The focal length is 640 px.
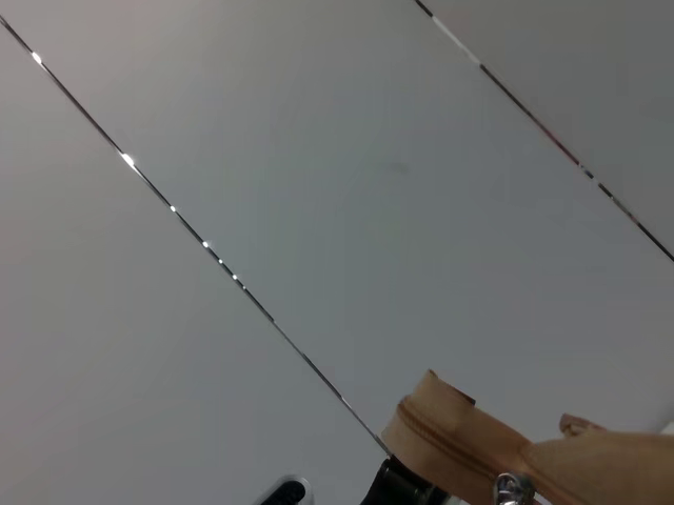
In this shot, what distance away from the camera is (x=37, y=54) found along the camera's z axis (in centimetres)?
76.8

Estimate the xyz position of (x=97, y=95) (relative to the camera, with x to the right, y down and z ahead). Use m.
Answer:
(-0.293, -0.189, 0.763)

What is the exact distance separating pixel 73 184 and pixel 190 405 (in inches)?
11.37

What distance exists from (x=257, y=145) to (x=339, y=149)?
9.7 cm

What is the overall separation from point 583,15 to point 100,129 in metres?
0.569

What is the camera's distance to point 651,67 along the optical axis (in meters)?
0.712

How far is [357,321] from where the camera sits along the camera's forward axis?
0.726 meters

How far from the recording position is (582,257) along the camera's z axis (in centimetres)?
74.1

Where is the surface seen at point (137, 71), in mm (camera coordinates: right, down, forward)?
(-247, -219, 770)

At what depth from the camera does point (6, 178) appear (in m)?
0.745

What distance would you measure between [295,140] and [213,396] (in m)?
0.310

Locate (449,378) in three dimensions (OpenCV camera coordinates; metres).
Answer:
(0.118, 0.140, 0.719)

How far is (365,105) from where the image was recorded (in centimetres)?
76.6

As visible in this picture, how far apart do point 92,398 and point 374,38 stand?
0.531 metres

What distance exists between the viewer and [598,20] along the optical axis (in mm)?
717

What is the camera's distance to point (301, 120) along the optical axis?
0.762m

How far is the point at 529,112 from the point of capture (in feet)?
2.520

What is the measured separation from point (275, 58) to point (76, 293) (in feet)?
1.180
